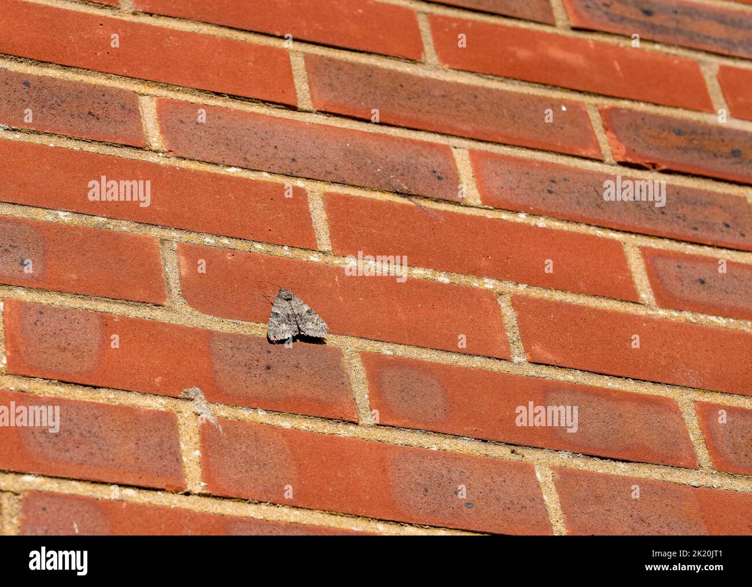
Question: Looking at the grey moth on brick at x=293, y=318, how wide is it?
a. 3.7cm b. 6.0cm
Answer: a

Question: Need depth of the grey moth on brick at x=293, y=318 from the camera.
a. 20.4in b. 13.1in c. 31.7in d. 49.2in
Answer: c

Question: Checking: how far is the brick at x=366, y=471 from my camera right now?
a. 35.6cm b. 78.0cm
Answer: b

